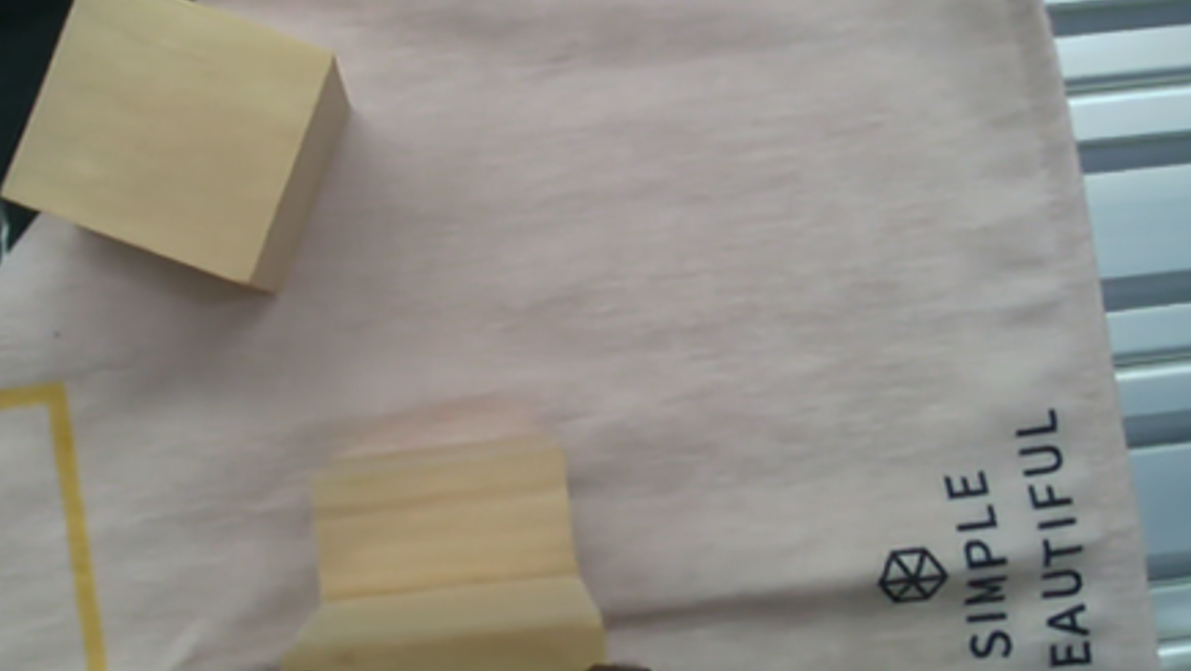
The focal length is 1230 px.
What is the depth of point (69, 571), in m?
0.34
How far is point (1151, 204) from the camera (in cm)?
35.7
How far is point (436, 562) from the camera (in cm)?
28.3
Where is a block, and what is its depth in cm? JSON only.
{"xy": [190, 110], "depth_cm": 28.8}
